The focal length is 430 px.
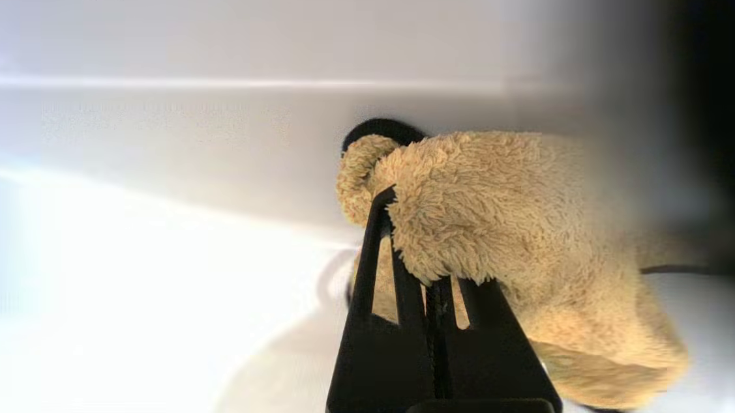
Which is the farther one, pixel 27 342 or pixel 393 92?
pixel 27 342

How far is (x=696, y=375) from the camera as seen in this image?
7.86 inches

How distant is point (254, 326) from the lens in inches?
9.94

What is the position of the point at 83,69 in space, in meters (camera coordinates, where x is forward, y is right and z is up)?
(0.209, -0.138, 0.067)

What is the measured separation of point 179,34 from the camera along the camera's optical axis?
8.02 inches

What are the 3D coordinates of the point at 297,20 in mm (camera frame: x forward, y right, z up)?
(193, -32, 83)

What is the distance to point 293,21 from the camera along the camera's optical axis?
0.193 metres

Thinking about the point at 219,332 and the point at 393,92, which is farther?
the point at 219,332

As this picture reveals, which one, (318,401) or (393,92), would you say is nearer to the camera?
(393,92)

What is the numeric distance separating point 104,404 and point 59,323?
55mm

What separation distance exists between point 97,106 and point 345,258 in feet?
0.466

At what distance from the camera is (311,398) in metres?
0.240

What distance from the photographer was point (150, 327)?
262 mm

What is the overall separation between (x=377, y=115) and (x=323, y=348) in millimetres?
140

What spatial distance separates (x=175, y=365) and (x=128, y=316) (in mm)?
43

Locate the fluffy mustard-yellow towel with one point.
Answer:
(511, 227)

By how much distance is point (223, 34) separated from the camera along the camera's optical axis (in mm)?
199

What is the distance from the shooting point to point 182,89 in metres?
0.198
